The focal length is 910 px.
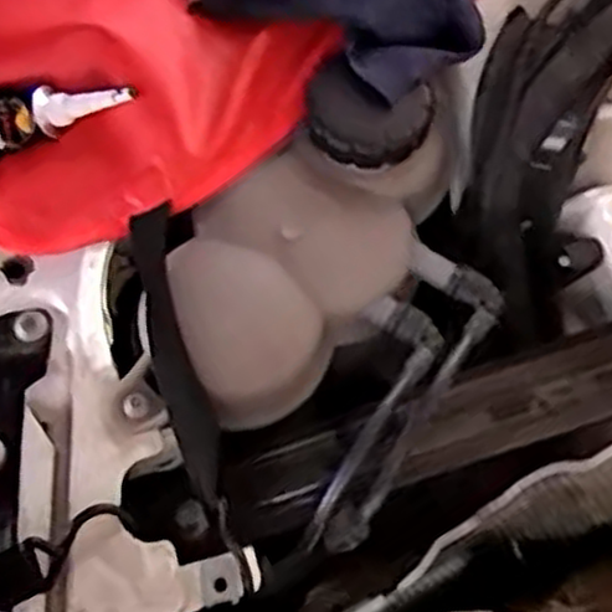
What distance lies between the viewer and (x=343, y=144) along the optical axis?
47.5 centimetres

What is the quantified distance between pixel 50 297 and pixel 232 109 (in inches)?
5.58

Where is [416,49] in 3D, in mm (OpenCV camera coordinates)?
(60, -140, 492)

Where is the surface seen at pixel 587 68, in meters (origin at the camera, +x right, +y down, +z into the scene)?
(0.149, -0.126, 0.482)

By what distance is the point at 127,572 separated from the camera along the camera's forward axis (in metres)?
0.424

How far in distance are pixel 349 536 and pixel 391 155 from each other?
0.636 feet

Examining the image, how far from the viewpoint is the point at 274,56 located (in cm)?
50.5

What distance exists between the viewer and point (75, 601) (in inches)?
16.43

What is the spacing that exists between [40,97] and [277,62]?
138 mm

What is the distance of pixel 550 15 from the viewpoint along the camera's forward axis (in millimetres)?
491

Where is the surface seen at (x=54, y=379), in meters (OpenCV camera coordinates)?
(-0.130, 0.038, 0.468)

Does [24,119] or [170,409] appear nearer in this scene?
[170,409]

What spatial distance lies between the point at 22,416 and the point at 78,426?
0.092 feet

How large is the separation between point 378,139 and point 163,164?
0.382ft

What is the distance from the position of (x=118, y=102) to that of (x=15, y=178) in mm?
77

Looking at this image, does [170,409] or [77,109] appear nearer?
[170,409]

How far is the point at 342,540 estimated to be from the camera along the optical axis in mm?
448

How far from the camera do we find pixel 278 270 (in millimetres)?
472

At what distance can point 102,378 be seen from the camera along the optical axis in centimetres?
46.2

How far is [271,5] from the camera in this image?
0.534 metres
